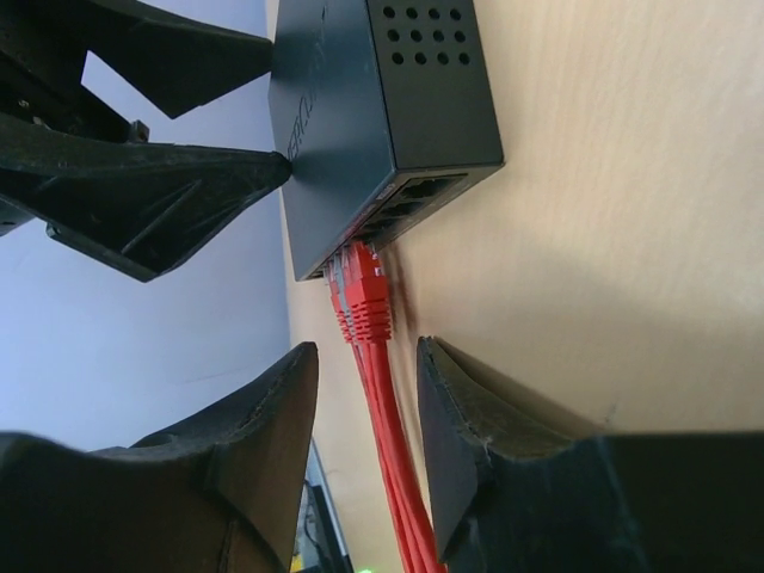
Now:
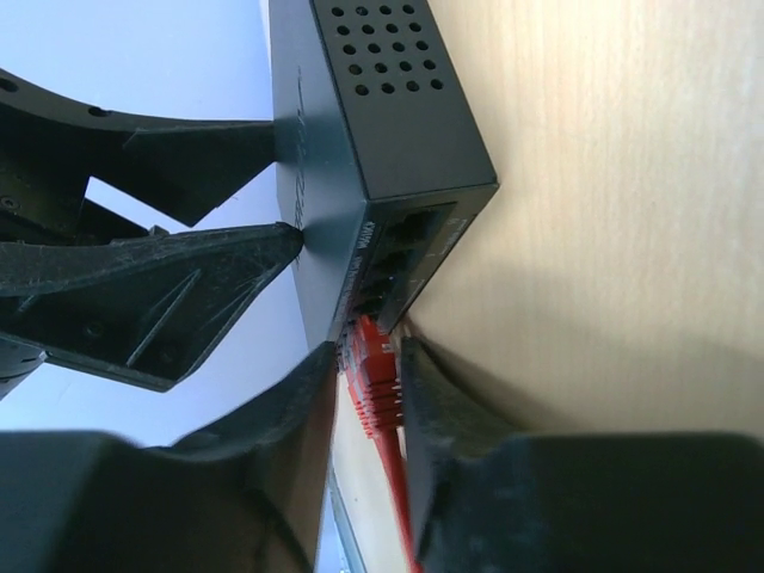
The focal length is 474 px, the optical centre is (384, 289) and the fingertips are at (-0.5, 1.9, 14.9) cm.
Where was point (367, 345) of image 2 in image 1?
[360, 268]
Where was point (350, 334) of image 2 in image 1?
[344, 255]
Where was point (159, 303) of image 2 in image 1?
[157, 203]
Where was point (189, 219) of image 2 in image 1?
[172, 111]
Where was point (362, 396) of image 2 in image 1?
[346, 308]
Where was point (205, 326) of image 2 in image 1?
[191, 230]
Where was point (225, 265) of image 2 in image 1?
[222, 180]
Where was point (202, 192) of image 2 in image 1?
[191, 89]
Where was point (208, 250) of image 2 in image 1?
[213, 164]
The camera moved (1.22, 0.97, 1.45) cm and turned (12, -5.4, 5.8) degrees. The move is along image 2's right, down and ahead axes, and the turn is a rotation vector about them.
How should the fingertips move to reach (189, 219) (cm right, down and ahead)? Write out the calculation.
Match in image 1: (172, 111)
Lens distortion: small
Corrected for the turn = (172, 111) rotated by (-12, 5.4, -5.8) degrees = (222, 240)
Shift in x = 222 - 189 = 33 px
Pixels from centre = 222 - 384 = -162 px
Depth = (focal length * move right - pixels from centre * move ahead) / shift = (474 * 1.22 - (-162) * 1.45) / 33 = (578.28 - (-234.9)) / 33 = 813.18 / 33 = 24.6 cm
Right of the camera = (x - centre x) * depth / focal length = (189 - 384) * 24.6 / 474 = -10.1 cm
Down from the camera = (y - centre y) * depth / focal length = (219 - 289) * 24.6 / 474 = -3.6 cm
From the fingertips = (right, down, depth) - fingertips = (-10.1, -3.6, 24.6) - (-0.5, 1.9, 14.9) = (-9.6, -5.5, 9.7) cm
Between the fingers? no
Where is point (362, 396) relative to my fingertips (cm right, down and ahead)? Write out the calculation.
Match in image 1: (346, 308)
Lens distortion: small
Corrected for the turn = (346, 308) rotated by (-12, 5.4, -5.8) degrees = (398, 411)
Shift in x = 398 - 362 = 36 px
Pixels from centre = 398 - 384 = 14 px
Depth = (focal length * move right - pixels from centre * move ahead) / shift = (474 * 1.22 - 14 * 1.45) / 36 = (578.28 - 20.3) / 36 = 557.98 / 36 = 15.5 cm
Right of the camera = (x - centre x) * depth / focal length = (362 - 384) * 15.5 / 474 = -0.7 cm
Down from the camera = (y - centre y) * depth / focal length = (396 - 289) * 15.5 / 474 = 3.5 cm
From the fingertips = (right, down, depth) - fingertips = (-0.7, 3.5, 15.5) - (-0.5, 1.9, 14.9) = (-0.2, 1.6, 0.6) cm
Between the fingers? maybe
